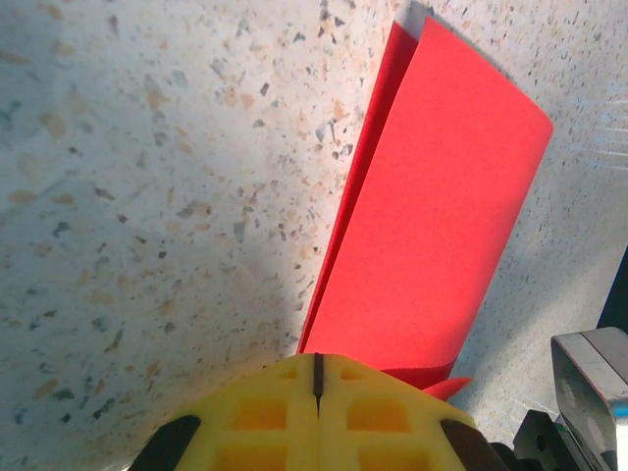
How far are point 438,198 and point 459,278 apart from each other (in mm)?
42

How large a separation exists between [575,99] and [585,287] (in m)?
0.26

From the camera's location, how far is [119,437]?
0.07 m

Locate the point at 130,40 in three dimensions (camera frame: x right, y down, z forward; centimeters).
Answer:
(-2.6, -2.8, 5.4)

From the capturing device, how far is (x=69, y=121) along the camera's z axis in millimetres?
52

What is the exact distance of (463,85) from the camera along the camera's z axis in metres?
0.11

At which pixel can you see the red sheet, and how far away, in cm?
(432, 206), 12.1 cm

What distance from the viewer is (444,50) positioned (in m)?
0.10

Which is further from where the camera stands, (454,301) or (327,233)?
(454,301)

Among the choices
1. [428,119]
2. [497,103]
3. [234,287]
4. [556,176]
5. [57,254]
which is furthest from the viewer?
[556,176]

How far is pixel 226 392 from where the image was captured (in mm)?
71

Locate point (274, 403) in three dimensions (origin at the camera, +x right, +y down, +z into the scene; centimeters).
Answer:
(-0.7, 3.1, 7.0)

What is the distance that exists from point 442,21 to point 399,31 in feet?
0.06

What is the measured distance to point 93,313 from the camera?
6.2 cm

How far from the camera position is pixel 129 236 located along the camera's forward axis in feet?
0.20

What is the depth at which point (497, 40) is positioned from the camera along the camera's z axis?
12.2 cm

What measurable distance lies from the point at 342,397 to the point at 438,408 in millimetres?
16

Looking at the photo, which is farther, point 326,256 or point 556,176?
point 556,176
